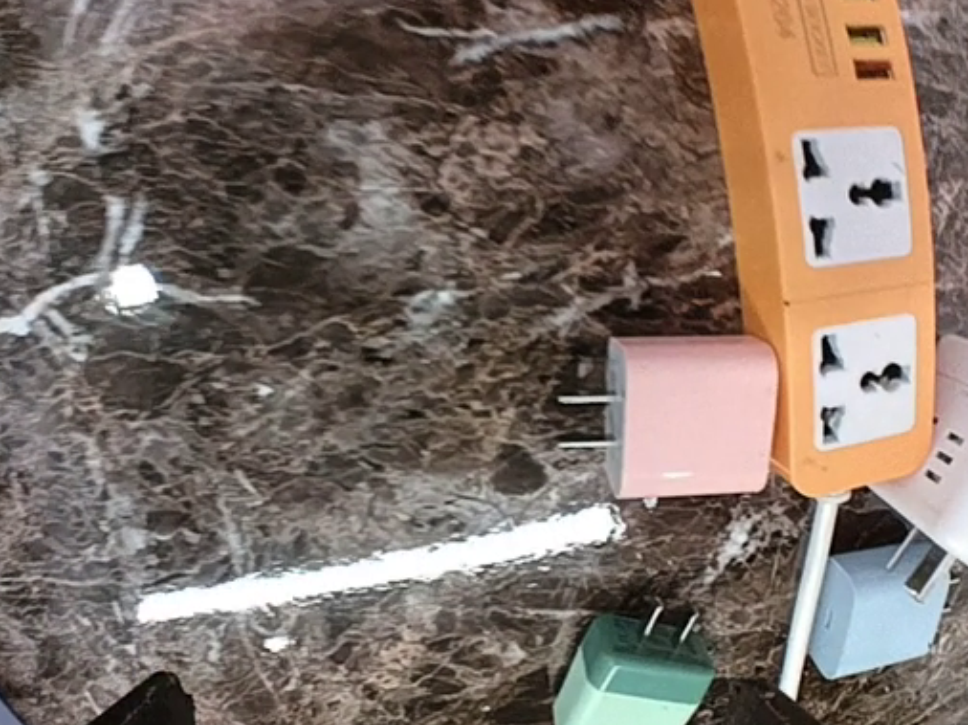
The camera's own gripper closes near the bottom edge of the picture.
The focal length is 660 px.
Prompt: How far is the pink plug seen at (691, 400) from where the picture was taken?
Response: 0.159 m

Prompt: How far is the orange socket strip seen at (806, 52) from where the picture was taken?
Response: 0.130 m

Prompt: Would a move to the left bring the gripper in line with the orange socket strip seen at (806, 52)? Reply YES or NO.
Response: NO

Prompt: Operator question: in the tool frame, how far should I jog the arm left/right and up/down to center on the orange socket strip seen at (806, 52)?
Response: 0.084 m to the right / 0.105 m up

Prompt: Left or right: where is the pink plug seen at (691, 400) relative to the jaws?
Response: right

